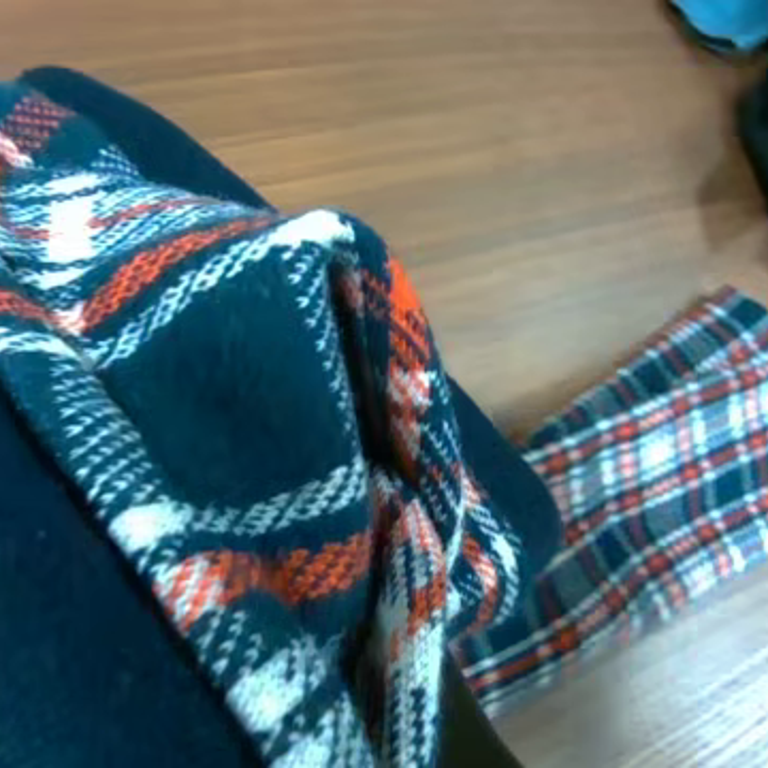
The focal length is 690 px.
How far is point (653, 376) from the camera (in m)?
0.39
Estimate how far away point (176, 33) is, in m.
0.38
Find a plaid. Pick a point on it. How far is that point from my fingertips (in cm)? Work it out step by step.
Where the fingertips would meet: at (350, 630), depth ≈ 9.5 cm
Plaid: at (694, 466), depth ≈ 38.0 cm
Forward = object depth - fingertip depth = 38.0 - 9.5 = 28.5 cm
Right of the fingertips ≈ 18.7 cm
Down from the fingertips ≈ 1.0 cm
Total distance = sqrt(forward^2 + right^2 + down^2) = sqrt(28.5^2 + 18.7^2 + 1.0^2) = 34.1 cm
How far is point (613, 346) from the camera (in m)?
0.41
